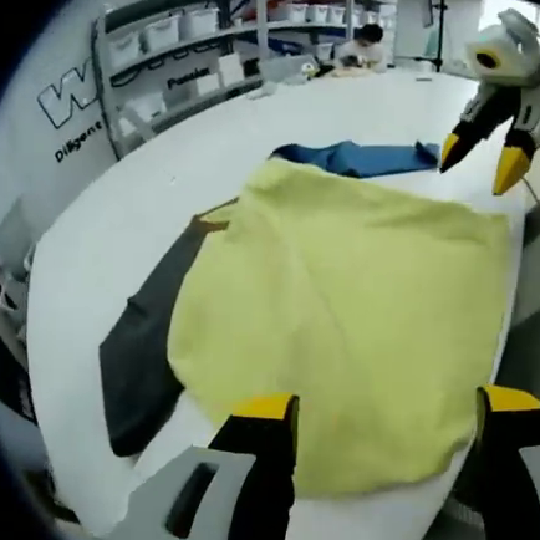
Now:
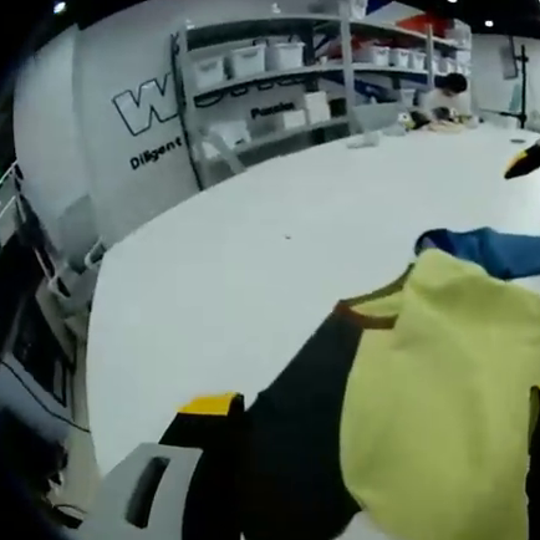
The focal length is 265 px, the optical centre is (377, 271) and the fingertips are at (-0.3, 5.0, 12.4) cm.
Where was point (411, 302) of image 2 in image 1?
[243, 203]
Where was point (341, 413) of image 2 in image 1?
[177, 301]
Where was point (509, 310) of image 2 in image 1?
[341, 198]
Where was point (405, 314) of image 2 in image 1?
[238, 213]
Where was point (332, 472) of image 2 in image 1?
[163, 351]
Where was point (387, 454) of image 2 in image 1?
[205, 328]
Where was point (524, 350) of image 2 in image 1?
[355, 231]
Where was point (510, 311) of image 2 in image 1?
[343, 199]
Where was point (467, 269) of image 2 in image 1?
[301, 169]
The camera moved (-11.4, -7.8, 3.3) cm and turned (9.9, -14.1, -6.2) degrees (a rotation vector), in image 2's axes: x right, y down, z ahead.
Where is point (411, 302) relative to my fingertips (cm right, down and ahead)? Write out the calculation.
Same point in image 1: (243, 203)
Lens distortion: too large to triangulate
Depth: about 29.1 cm
Right of the camera = (x - centre x) * depth / focal length = (411 - 377) * 29.1 / 265 = 3.7 cm
Down from the camera = (y - centre y) * depth / focal length = (302 - 271) * 29.1 / 265 = 3.4 cm
From the fingertips = (right, down, depth) - fingertips = (3.7, 3.4, 29.1) - (-0.3, 5.0, 12.4) = (4.0, -1.6, 16.7) cm
Between the fingers? no
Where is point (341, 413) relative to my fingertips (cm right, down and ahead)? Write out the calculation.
Same point in image 1: (177, 301)
Lens distortion: too large to triangulate
Depth: about 21.0 cm
Right of the camera: about -3.2 cm
Down from the camera: about 12.6 cm
From the fingertips = (right, down, depth) - fingertips = (-3.2, 12.6, 21.0) - (-0.3, 5.0, 12.4) = (-2.9, 7.6, 8.6) cm
Between the fingers? no
